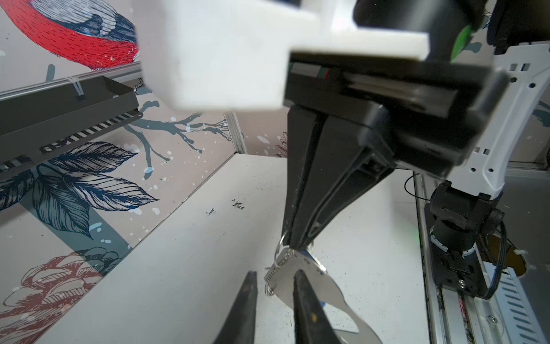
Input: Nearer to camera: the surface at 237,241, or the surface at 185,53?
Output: the surface at 185,53
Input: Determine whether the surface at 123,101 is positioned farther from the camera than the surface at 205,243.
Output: no
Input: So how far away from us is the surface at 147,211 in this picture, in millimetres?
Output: 642 mm
